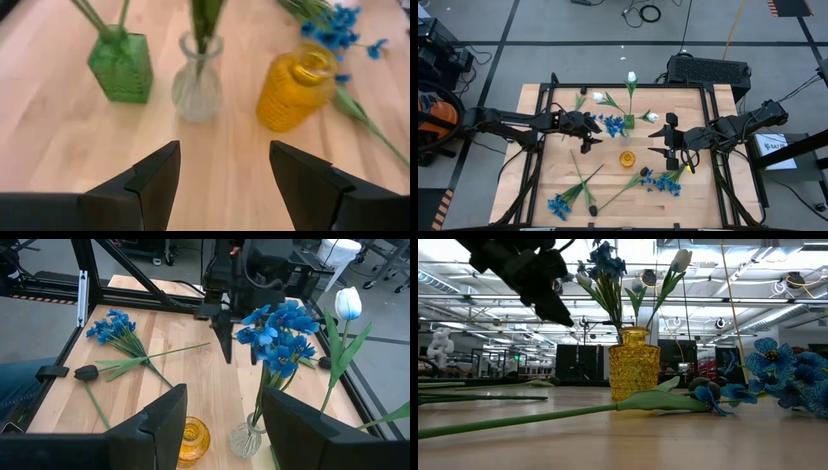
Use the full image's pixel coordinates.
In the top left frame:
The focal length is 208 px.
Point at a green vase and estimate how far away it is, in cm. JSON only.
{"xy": [121, 67], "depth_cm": 21.4}
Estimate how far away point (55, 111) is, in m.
0.254
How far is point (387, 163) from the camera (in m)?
0.257
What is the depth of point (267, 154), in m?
0.250
